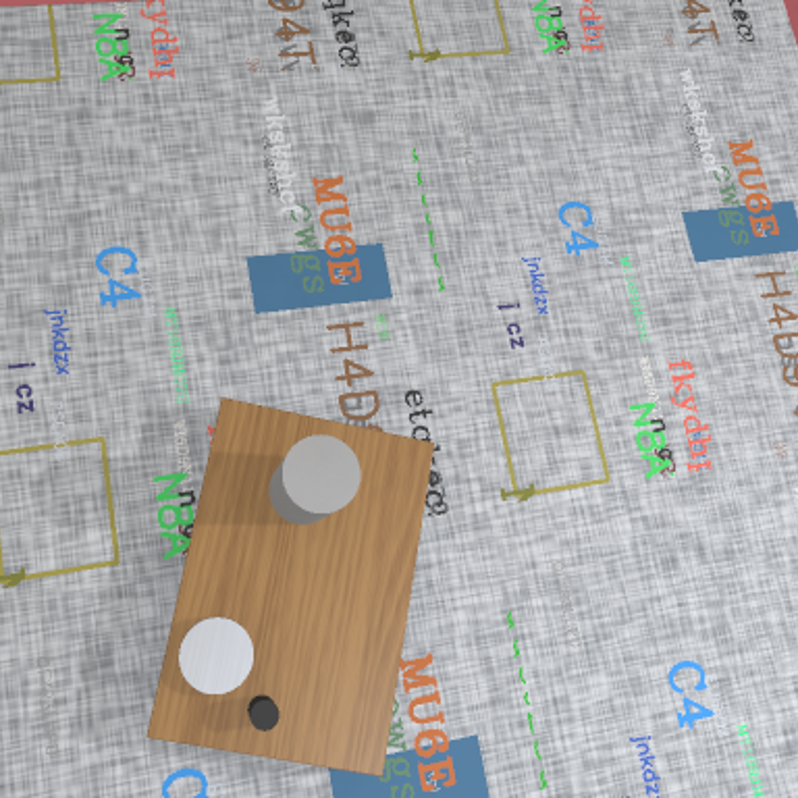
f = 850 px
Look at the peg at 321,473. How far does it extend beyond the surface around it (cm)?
Approx. 5.9 cm.

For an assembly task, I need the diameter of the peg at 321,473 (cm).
Approx. 3.1 cm.

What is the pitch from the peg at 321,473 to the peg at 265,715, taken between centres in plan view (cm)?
Approx. 9.5 cm.

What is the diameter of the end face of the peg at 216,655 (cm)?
Approx. 3.1 cm.

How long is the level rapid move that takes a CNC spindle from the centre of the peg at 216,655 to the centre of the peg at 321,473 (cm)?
Approx. 8.0 cm.

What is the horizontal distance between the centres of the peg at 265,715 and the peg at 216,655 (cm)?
Approx. 3.1 cm.

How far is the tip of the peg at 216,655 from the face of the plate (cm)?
Approx. 0.9 cm.

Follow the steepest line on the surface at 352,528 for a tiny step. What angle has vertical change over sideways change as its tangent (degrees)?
Approx. 0°.

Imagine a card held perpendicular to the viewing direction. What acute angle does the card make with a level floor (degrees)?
Approx. 18°.

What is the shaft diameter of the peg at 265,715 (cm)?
Approx. 1.2 cm.

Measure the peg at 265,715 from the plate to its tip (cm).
Approx. 1.7 cm.

